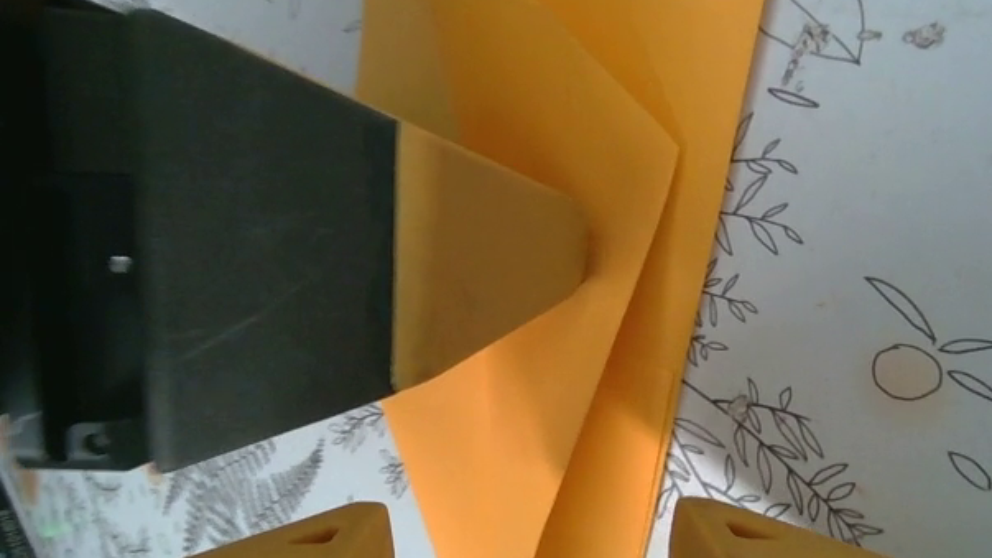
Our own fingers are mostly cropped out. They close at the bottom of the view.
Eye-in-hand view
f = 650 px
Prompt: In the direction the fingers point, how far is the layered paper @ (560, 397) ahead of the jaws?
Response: 0.034 m

